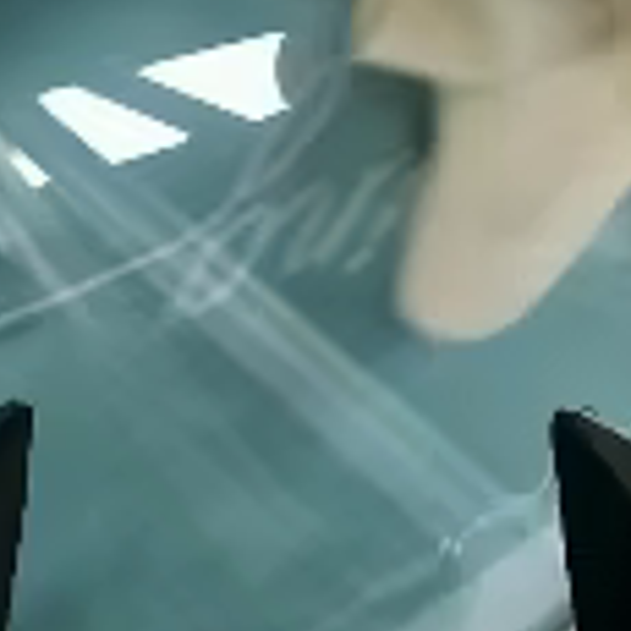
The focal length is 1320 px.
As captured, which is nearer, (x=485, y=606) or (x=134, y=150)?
(x=134, y=150)

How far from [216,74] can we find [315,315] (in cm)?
5.7

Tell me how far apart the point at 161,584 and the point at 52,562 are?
30 mm

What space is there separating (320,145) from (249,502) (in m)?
0.072

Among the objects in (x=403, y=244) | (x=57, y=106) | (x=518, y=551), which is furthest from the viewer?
(x=518, y=551)

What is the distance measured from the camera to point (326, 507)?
0.260 m

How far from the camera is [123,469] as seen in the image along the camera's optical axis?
0.211 meters

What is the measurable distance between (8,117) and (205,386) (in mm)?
67

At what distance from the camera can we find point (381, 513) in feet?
0.905

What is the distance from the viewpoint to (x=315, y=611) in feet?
0.914

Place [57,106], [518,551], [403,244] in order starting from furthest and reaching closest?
1. [518,551]
2. [403,244]
3. [57,106]

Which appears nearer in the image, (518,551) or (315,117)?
(315,117)

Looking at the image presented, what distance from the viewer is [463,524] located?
305 mm

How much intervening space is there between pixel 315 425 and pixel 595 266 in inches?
3.08

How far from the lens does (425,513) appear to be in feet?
0.950

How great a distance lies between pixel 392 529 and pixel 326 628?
26 mm

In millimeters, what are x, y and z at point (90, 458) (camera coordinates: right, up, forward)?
(-35, -22, 204)

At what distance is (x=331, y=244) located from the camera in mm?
217

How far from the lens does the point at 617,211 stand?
0.903ft

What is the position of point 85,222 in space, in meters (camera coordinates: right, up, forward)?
(-0.031, 0.013, 0.178)

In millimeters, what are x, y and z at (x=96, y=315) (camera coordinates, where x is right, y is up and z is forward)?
(-31, 0, 188)

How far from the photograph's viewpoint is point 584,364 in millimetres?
305

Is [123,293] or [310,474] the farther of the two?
[310,474]
